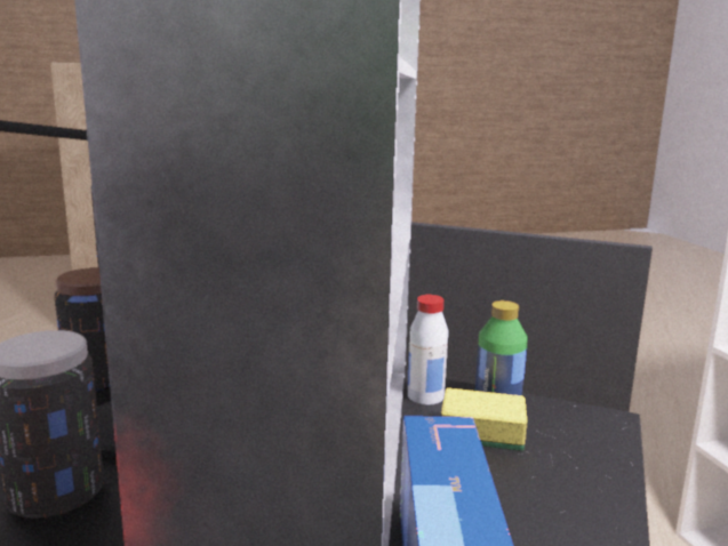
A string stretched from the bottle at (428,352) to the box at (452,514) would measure 33 centimetres.
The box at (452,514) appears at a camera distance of 44 centimetres.
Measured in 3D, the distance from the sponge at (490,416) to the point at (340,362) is 36 centimetres.
